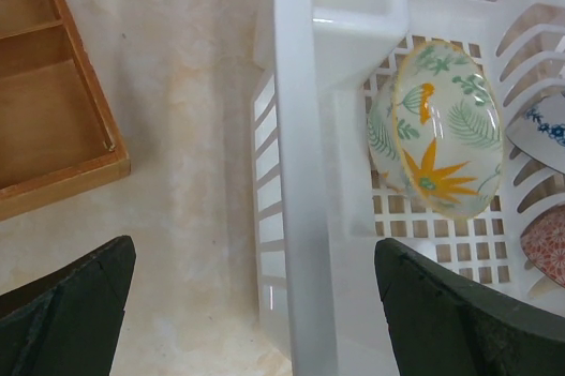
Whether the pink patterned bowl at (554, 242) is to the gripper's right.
Yes

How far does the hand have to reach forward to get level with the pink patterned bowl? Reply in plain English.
Estimated 9.0 cm.

